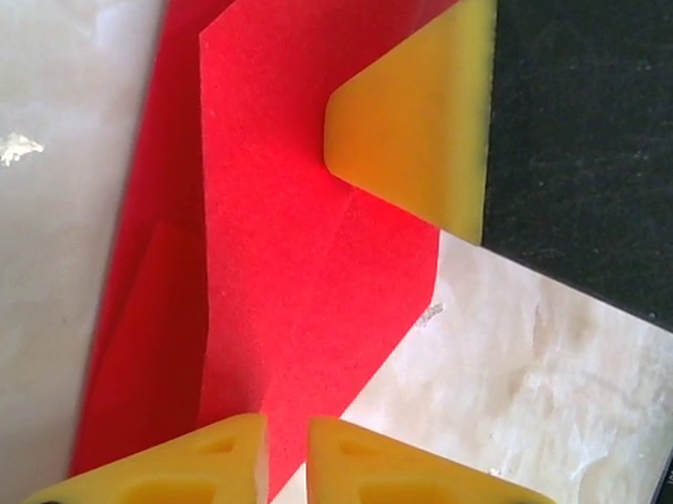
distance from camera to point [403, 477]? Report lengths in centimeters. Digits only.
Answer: 7.3
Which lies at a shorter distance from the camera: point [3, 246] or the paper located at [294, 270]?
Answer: point [3, 246]
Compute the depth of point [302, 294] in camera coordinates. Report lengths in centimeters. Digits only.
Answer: 11.8
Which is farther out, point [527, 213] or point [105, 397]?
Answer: point [105, 397]
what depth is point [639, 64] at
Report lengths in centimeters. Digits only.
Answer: 6.3
